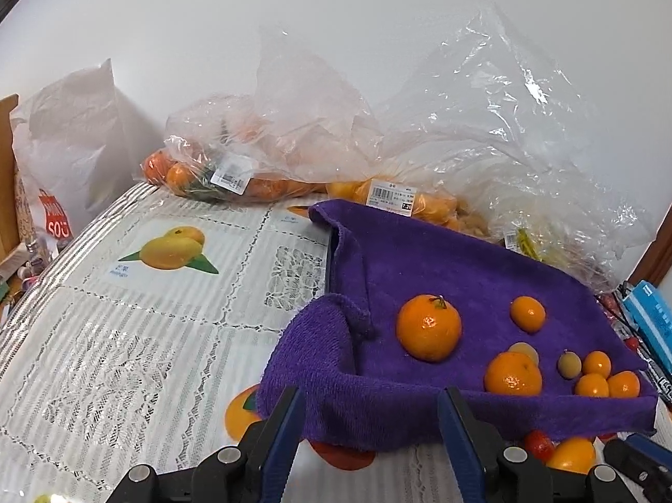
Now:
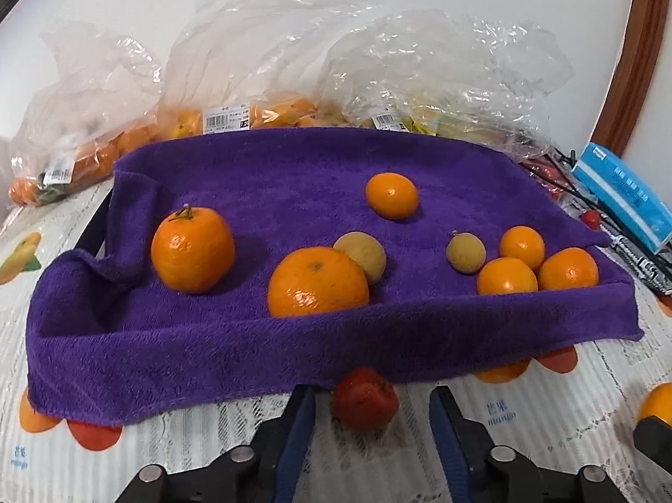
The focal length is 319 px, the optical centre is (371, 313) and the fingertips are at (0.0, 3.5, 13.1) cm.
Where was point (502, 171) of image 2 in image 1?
[585, 303]
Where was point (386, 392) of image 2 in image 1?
[551, 446]
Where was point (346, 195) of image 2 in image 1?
[492, 303]
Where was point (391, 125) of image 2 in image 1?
[514, 244]
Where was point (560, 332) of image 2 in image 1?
[614, 423]
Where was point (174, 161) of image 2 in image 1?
[363, 226]
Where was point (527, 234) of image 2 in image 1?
[603, 357]
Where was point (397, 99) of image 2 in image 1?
[527, 227]
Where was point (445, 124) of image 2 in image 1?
[553, 255]
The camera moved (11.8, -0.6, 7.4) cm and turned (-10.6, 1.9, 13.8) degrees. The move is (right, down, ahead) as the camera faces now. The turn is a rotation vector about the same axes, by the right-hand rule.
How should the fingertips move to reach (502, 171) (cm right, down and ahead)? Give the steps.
In image 1: (585, 303)
Lens distortion: too large to triangulate
Estimated depth ≈ 26.1 cm
Right of the camera ≈ 12.3 cm
Down from the camera ≈ -13.4 cm
From the fingertips = (right, down, depth) - fingertips = (12.3, -13.4, 26.1) - (0.0, 3.5, 13.1) = (12.3, -16.9, 13.0) cm
Would closing now pinch that exact spot? no
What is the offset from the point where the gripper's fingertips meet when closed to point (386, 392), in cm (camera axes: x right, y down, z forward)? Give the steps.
In image 1: (551, 446)
Lens distortion: too large to triangulate
Estimated depth ≈ 11.2 cm
Right of the camera = (x - centre x) · depth / focal length = (386 - 371) · 11.2 / 319 = 0.5 cm
Down from the camera = (y - centre y) · depth / focal length = (392 - 313) · 11.2 / 319 = 2.8 cm
From the fingertips = (right, down, depth) - fingertips = (0.5, 2.8, 11.2) - (0.0, 3.5, 13.1) = (0.5, -0.7, -1.9) cm
Would closing now pinch that exact spot? maybe
